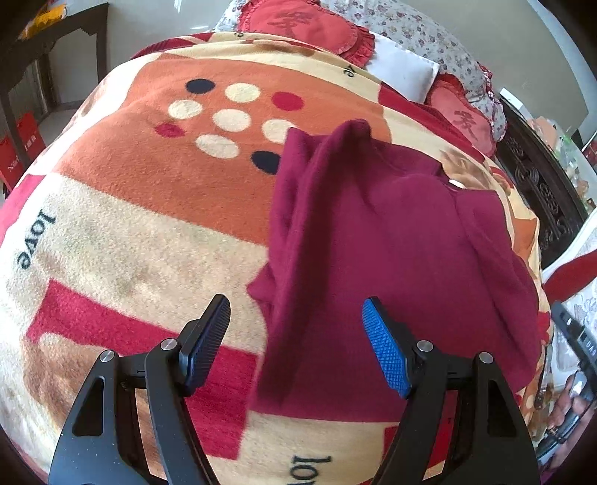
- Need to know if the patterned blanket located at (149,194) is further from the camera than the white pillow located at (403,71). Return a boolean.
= false
